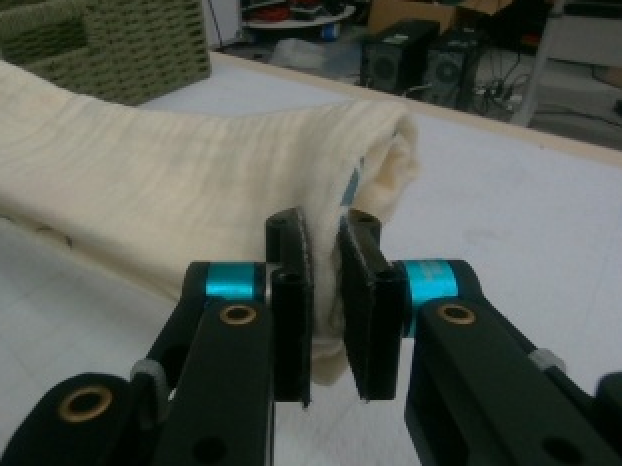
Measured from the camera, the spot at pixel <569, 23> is 1.62 m away.
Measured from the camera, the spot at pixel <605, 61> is 1.63 m away.
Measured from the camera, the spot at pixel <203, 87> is 0.53 m away.
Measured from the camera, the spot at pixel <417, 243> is 0.30 m away.
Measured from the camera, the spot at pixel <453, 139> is 0.42 m away.
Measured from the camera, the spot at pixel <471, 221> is 0.32 m away.
